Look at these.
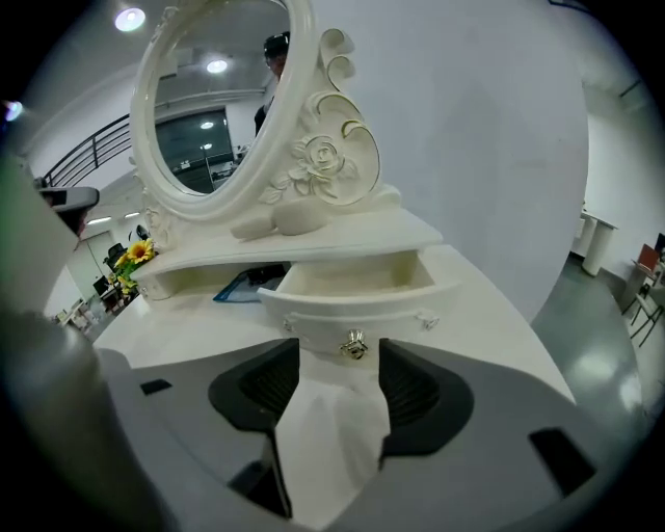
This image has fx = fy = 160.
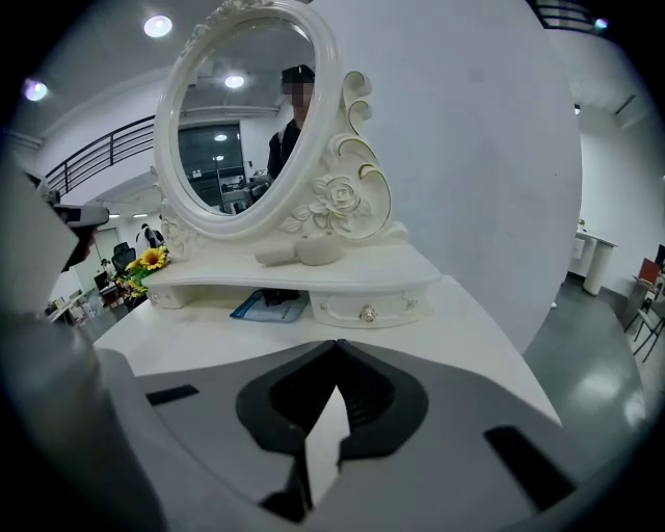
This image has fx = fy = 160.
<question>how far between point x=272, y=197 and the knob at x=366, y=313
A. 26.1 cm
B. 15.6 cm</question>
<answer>A.</answer>
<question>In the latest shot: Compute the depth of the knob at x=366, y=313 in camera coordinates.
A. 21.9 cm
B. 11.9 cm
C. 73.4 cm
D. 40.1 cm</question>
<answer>A.</answer>
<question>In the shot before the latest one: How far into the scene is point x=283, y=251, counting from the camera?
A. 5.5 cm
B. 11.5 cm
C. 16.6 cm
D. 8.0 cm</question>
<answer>C.</answer>
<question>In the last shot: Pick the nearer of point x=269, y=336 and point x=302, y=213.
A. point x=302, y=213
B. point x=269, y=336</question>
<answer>B.</answer>
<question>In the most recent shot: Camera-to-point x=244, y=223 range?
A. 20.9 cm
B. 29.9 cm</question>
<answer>B.</answer>
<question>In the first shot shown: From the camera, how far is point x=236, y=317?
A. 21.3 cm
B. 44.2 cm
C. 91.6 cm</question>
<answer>A.</answer>
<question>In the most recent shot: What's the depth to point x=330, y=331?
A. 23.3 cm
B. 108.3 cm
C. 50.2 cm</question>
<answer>A.</answer>
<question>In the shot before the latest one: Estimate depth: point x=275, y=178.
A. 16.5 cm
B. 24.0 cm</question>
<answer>B.</answer>
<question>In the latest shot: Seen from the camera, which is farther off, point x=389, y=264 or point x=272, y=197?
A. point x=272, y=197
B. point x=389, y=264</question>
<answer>A.</answer>
